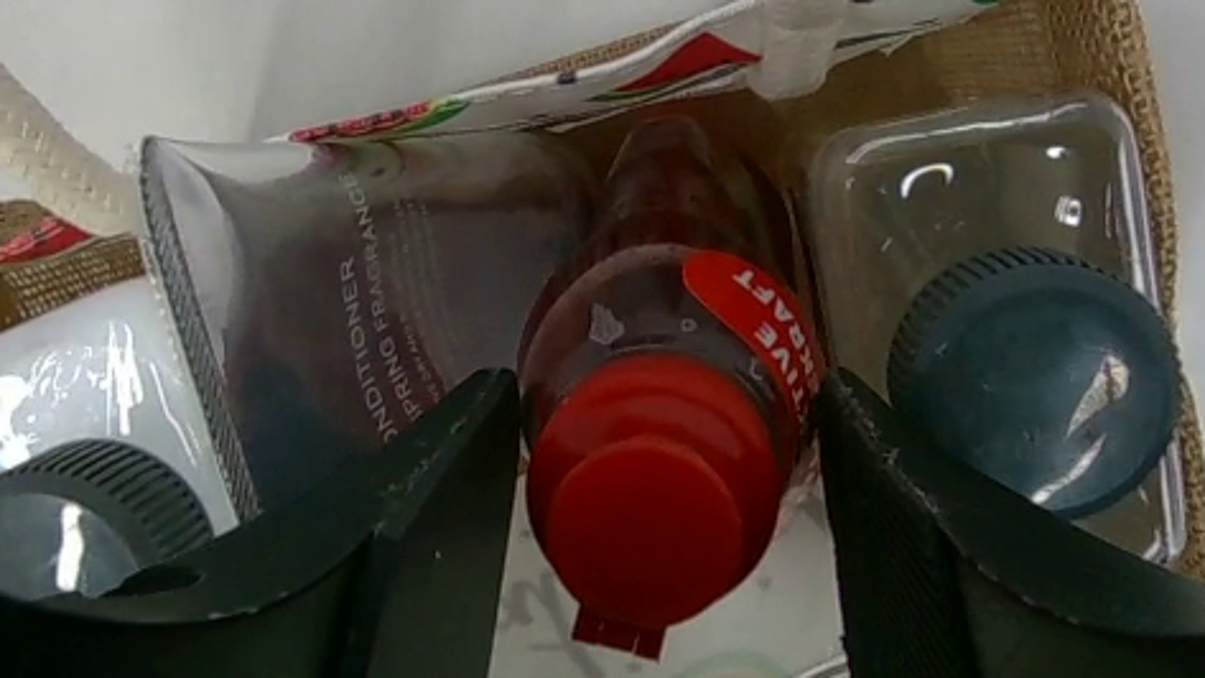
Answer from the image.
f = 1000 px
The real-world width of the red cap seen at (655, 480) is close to 29 mm.
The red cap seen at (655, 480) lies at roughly 106 mm from the camera.
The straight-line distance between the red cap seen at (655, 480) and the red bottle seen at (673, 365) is 16 mm.
